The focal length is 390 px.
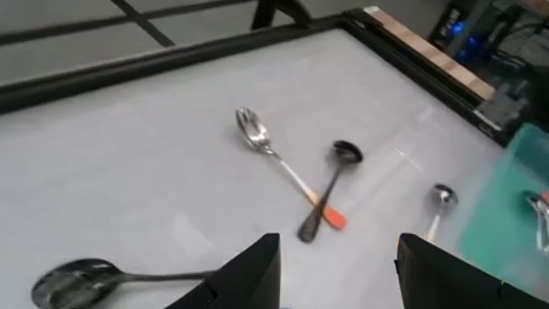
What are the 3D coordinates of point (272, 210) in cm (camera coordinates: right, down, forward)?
(-0.2, 5.4, 37.8)

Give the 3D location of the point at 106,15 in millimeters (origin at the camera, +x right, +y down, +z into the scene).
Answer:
(-839, -694, 2083)

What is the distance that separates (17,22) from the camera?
6.048ft

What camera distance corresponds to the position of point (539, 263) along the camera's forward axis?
424 millimetres

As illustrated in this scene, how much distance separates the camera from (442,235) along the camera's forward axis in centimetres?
41.9

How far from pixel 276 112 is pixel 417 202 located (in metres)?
0.201

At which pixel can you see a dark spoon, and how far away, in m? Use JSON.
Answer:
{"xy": [310, 225], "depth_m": 0.373}

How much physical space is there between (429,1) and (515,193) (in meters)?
3.806

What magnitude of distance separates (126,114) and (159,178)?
8.8 cm

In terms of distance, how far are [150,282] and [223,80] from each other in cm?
28.0

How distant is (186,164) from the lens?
0.389 meters

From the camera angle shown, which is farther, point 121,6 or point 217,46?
point 121,6

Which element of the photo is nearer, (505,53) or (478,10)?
(478,10)

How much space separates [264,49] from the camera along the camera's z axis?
0.585 metres

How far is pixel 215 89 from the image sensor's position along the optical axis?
484 mm

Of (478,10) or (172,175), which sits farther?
(478,10)

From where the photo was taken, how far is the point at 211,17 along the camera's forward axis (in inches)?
92.96

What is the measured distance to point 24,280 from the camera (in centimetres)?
27.4
